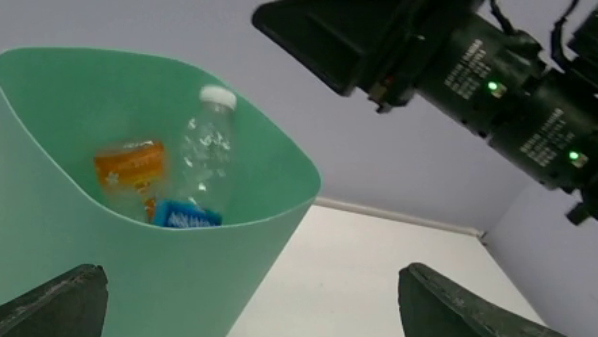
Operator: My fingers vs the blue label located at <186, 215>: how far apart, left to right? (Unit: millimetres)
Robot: left 64
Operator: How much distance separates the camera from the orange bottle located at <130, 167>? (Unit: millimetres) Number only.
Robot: 445
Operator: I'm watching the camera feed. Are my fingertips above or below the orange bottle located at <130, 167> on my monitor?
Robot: Below
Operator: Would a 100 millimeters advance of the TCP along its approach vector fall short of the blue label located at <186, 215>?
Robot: Yes
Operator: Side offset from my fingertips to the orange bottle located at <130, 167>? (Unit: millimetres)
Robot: left 113
